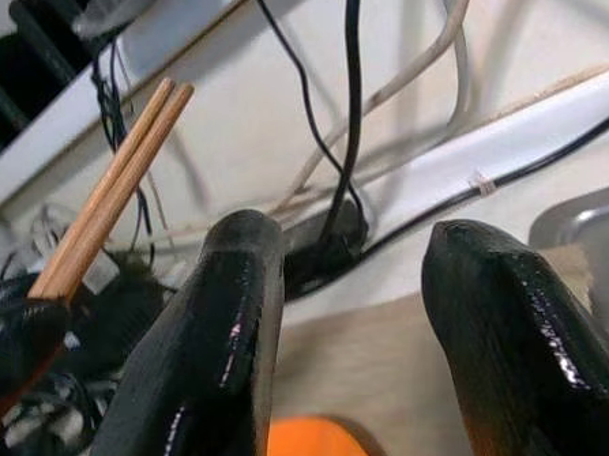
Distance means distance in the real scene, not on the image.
Input: Straight-line distance, the spot at (327, 236) to the spot at (192, 8)?
Output: 18.9 centimetres
Input: Where along the depth axis is the spot at (192, 8), counting from the camera?
Output: 37.8 centimetres
Input: Estimate the camera's range to the spot at (552, 85).
Output: 33.8 centimetres
Input: Distance from the spot at (522, 115) to the spot at (410, 202)?
Output: 10.2 centimetres
Input: Please determine how far apart the spot at (552, 85) and the spot at (601, 300) are.
Output: 16.6 centimetres
Input: please estimate depth for the spot at (601, 300)
Output: 23.0 centimetres
Input: how far away is the spot at (327, 236) from the camera in this shot
Output: 39.3 centimetres
Input: Does the spot at (587, 228) fall at a range of less than 10 centimetres from the camera? Return a boolean.
Output: False
